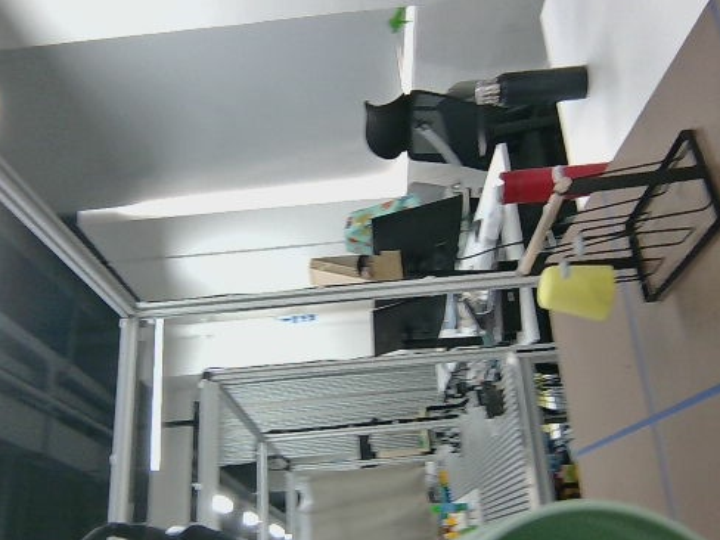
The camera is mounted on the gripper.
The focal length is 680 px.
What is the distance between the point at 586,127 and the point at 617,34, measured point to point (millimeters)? Around 233 millimeters.
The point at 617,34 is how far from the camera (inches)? Around 51.2 inches.
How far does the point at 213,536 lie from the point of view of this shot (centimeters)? Around 36.2 centimeters.
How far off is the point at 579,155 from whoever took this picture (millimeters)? Around 1555 millimeters.
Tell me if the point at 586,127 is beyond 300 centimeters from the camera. No.
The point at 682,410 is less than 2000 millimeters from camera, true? Yes.
